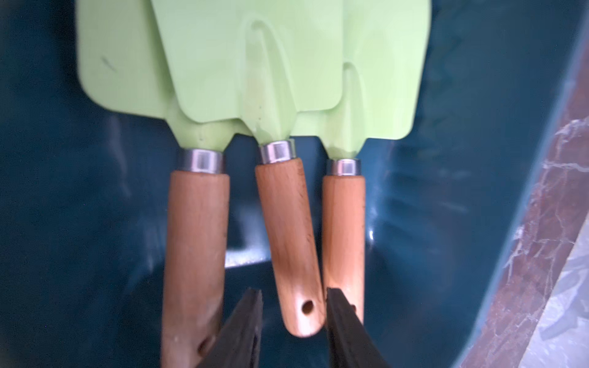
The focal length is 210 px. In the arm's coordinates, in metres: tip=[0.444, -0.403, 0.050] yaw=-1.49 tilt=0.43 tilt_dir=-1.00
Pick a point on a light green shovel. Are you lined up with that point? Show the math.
Light green shovel: pixel (385, 26)
Where the gripper would land: (293, 299)
Error right in the image: about 0.053 m
Error up in the image: about 0.114 m
Image right, in the arm's axes = (cos(yaw), sin(yaw)) = (cos(-1.49), sin(-1.49)) = (0.081, -0.997)
Image up, in the arm's axes = (-sin(yaw), cos(yaw)) = (0.997, 0.081)
Move = error right * image right + error up * image up = 0.053 * (0.081, -0.997) + 0.114 * (0.997, 0.081) = (0.118, -0.044) m
New position = tip + move = (0.444, -0.403) + (0.118, -0.044) = (0.562, -0.447) m
Length of the move = sqrt(0.118^2 + (-0.044)^2) = 0.126 m
Lined up (within 0.02 m)? 0.126 >= 0.02, so no
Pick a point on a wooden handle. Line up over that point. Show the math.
Wooden handle: pixel (281, 178)
Where the gripper would land: (293, 299)
Error right in the image: about -0.002 m
Error up in the image: about 0.051 m
Image right, in the arm's axes = (cos(yaw), sin(yaw)) = (cos(-1.49), sin(-1.49)) = (0.081, -0.997)
Image up, in the arm's axes = (-sin(yaw), cos(yaw)) = (0.997, 0.081)
Move = error right * image right + error up * image up = -0.002 * (0.081, -0.997) + 0.051 * (0.997, 0.081) = (0.051, 0.006) m
New position = tip + move = (0.444, -0.403) + (0.051, 0.006) = (0.495, -0.397) m
Length of the move = sqrt(0.051^2 + 0.006^2) = 0.051 m
Lined up to begin with (within 0.02 m)? 0.051 >= 0.02, so no
